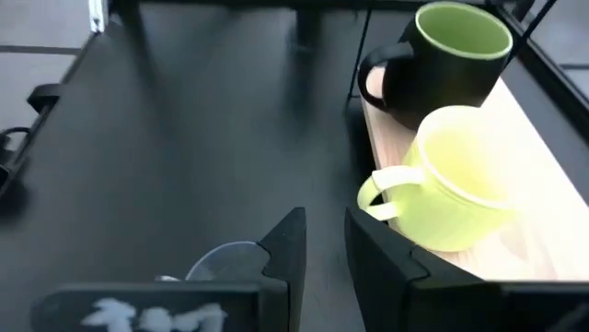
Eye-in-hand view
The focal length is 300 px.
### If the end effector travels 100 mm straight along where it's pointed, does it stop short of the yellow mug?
no

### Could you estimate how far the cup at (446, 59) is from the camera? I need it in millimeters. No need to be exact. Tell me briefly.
236 mm from the camera.

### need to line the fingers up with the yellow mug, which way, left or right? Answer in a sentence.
Pretty sure it's right.

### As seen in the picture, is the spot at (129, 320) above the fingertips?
No.

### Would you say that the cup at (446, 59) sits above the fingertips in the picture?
Yes.

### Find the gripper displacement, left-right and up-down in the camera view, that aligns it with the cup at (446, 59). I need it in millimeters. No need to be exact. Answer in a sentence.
The move is 109 mm to the right and 53 mm up.

